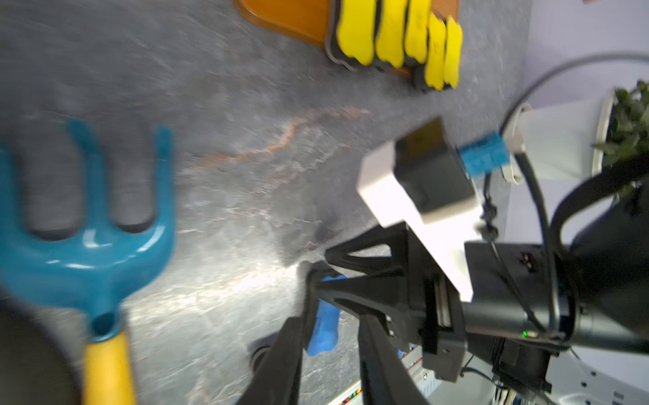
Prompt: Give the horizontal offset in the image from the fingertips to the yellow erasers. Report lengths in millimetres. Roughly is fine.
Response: right by 22

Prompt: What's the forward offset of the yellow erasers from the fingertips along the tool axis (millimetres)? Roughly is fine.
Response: 160

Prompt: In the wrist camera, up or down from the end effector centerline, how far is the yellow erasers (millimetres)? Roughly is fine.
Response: up by 119

